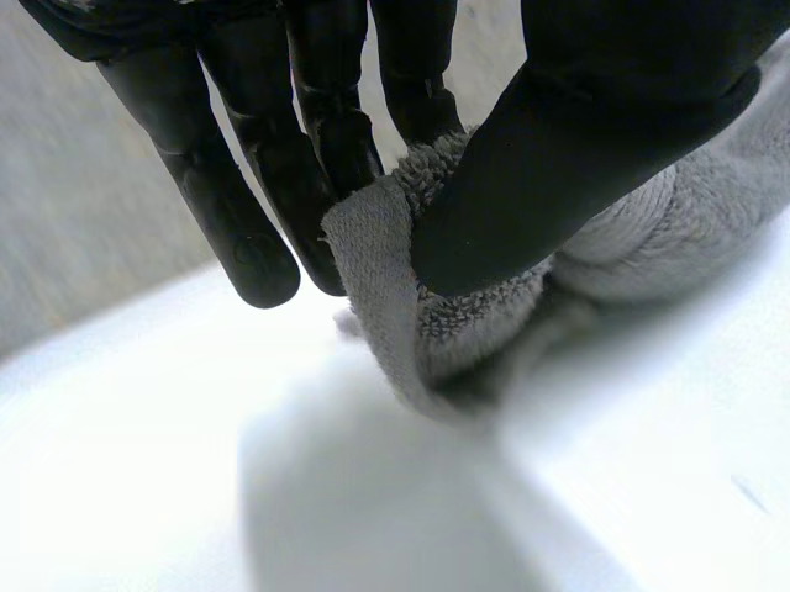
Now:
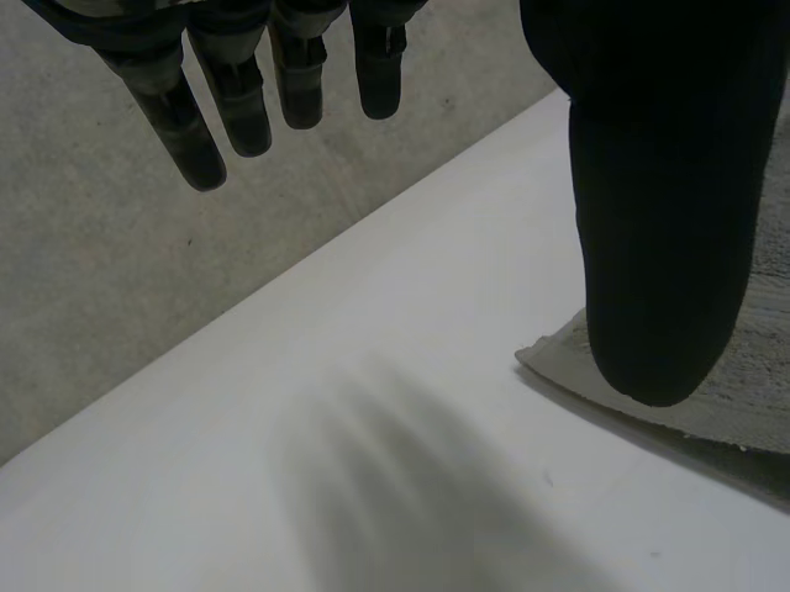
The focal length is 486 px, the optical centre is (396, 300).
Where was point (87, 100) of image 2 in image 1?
out of view
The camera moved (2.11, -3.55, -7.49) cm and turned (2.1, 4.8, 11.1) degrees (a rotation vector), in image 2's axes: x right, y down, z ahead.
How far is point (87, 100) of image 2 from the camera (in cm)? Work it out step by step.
Match in image 1: out of view, so can't triangulate
Estimated depth ≈ 51.8 cm
